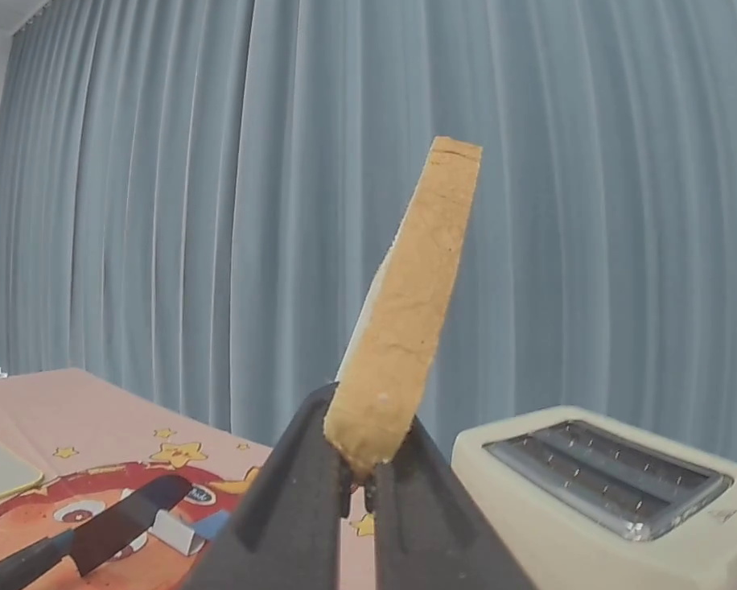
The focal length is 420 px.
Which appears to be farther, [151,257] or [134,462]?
[151,257]

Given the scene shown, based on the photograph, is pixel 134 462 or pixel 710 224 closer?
pixel 134 462

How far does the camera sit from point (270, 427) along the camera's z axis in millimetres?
1296

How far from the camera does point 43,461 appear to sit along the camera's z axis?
49.1cm

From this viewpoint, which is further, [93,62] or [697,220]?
[93,62]

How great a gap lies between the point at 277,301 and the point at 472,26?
0.955 meters

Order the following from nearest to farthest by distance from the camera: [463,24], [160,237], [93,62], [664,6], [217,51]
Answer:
1. [664,6]
2. [463,24]
3. [217,51]
4. [160,237]
5. [93,62]

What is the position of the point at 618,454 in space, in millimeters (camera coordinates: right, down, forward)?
(175, 122, 277)

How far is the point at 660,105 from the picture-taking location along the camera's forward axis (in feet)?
2.429

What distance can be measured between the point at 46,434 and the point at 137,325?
3.626ft

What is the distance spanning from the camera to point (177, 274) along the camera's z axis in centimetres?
142.4

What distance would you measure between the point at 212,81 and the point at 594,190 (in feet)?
4.111

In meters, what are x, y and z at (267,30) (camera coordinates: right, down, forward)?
(-0.331, -0.831, 1.130)

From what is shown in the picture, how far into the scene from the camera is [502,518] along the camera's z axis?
0.863ft

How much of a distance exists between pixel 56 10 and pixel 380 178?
2851 mm

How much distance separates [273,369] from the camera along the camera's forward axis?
1.281 metres

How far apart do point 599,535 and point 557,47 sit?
38.86 inches

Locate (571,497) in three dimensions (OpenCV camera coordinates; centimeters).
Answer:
(11.7, 12.5, 23.2)

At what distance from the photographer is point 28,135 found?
2121 millimetres

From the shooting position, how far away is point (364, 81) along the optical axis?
101.5 centimetres

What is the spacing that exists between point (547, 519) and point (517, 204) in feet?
2.566

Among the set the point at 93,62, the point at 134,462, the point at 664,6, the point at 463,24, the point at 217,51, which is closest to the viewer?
the point at 134,462

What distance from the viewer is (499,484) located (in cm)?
27.5
